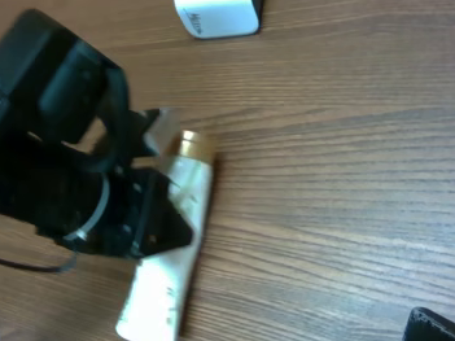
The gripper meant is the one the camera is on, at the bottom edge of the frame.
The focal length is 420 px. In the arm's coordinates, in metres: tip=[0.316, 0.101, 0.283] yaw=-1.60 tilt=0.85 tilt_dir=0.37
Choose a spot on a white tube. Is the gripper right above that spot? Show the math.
White tube: pixel (153, 309)
Going straight down, the gripper lands at: (342, 325)
Gap right in the picture ≈ -0.159 m
Gap up in the picture ≈ 0.012 m
Picture right, in the arm's axes = (cos(yaw), sin(yaw)) = (cos(-1.60), sin(-1.60)) = (-0.029, -1.000)
Picture up, in the arm's axes = (-sin(yaw), cos(yaw)) = (1.000, -0.029)
Move = gap right × picture right + gap up × picture up = -0.159 × (-0.029, -1.000) + 0.012 × (1.000, -0.029) = (0.017, 0.159) m
Target = tip + move = (0.316, 0.101) + (0.017, 0.159) = (0.333, 0.260) m
Distance to move = √(0.017² + 0.159²) = 0.160 m
Lined up (within 0.02 m)? 0.160 ≥ 0.02, so no
